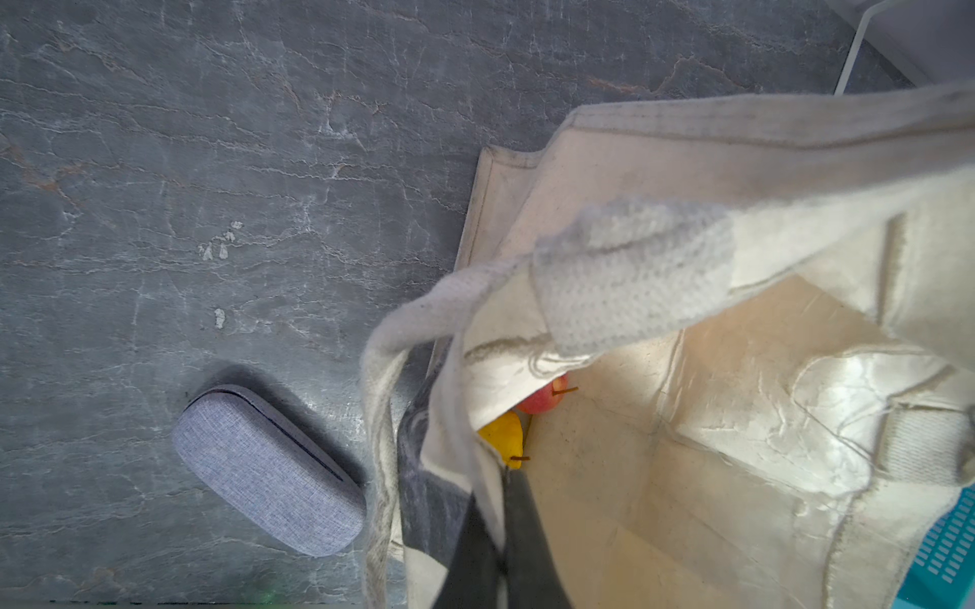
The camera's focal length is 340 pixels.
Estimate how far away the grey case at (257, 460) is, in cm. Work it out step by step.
True size ≈ 15.8 cm
Opposite edges: (190, 404), (352, 539)
Apparent size = √((352 - 190)² + (539 - 404)²) = 211 px
Depth = focal length × true size / apparent size = 340 × 15.8 / 211 = 25.5 cm
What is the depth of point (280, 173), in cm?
26.0
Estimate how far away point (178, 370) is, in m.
0.260
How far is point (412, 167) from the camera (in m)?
0.285
